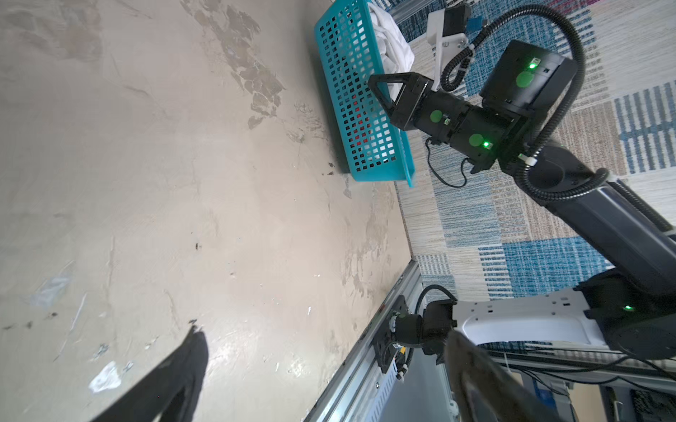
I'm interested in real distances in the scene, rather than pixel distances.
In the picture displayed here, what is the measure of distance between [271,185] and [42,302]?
0.228 meters

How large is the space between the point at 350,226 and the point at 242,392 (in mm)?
310

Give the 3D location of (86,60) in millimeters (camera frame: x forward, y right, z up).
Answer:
(185, -207, 116)

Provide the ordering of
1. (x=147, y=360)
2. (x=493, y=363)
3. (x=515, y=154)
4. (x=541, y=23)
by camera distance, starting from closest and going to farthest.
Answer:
1. (x=493, y=363)
2. (x=147, y=360)
3. (x=515, y=154)
4. (x=541, y=23)

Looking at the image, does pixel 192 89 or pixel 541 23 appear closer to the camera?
pixel 192 89

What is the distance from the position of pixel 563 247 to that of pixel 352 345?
0.580 metres

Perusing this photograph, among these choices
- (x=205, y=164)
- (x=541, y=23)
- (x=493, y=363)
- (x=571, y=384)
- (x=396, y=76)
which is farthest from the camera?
(x=571, y=384)

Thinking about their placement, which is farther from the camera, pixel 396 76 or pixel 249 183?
pixel 396 76

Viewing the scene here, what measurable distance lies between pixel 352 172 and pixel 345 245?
131mm

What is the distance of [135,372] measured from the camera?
0.602 ft

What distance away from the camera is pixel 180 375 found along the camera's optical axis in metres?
0.072

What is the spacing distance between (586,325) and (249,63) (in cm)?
60.0

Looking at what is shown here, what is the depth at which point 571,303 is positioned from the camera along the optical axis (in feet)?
1.287

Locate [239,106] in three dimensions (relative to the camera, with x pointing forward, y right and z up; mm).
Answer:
(309, -130, 129)

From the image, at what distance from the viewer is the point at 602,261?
593 mm

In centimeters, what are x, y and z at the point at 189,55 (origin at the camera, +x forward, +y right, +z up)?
(26.2, -16.9, 16.6)

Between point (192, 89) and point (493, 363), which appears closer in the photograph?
point (493, 363)

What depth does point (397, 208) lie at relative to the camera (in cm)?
74.9

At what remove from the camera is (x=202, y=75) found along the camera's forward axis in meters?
0.271

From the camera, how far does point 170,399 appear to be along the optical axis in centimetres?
6.9

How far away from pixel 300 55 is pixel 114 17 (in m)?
0.298

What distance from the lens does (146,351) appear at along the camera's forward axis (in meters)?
0.191

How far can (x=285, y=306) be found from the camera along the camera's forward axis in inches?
12.51
